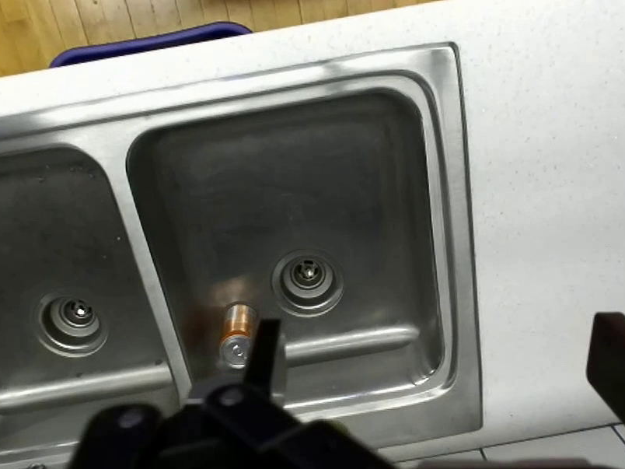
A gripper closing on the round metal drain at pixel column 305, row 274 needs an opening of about 10.1 centimeters.
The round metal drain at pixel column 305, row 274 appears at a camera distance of 87.8 centimeters.
